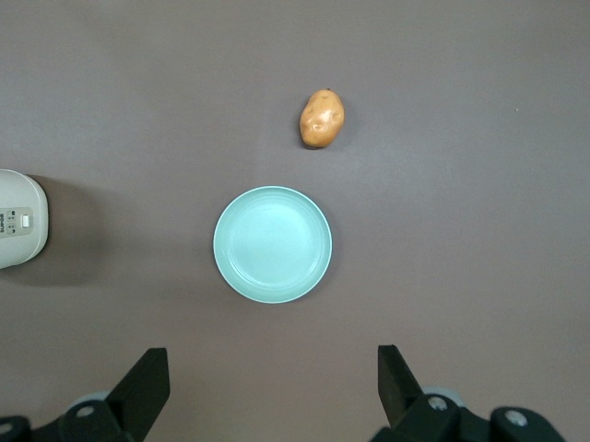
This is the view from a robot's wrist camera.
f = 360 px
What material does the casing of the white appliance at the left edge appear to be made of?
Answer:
The casing appears to be made of plastic.
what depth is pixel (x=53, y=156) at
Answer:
61.1 centimetres
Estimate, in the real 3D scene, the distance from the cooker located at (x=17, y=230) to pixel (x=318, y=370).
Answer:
53.7 centimetres
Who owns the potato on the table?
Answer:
The photo cannot show who owns the potato.
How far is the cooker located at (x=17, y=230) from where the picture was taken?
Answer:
53.6 centimetres
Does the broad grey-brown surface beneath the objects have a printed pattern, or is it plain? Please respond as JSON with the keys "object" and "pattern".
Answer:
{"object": "surface", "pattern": "plain"}
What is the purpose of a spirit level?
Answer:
A spirit level is used to check whether a surface is perfectly horizontal or vertical.
